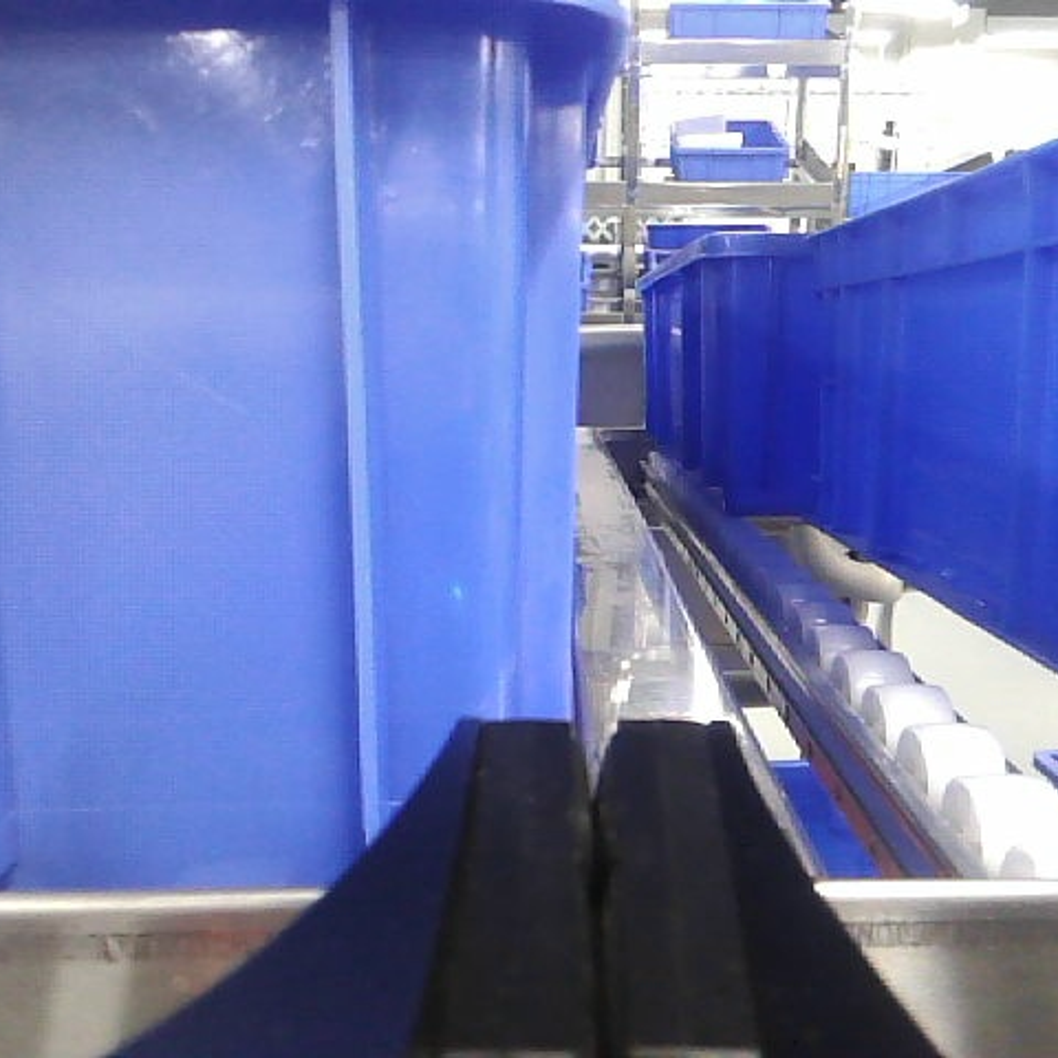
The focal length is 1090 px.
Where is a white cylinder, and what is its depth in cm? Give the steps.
Position in the image: (935, 754)
Edge pixels: (912, 775), (989, 732)
Span in pixels = √((989 − 912)² + (775 − 732)²) = 88 px
True span ≈ 2.5 cm
Distance = focal length × true span ÷ span in pixels = 1090 × 2.5 ÷ 88 = 31.0 cm
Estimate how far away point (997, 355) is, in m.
0.377
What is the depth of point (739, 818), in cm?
9.1
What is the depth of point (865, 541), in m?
0.534
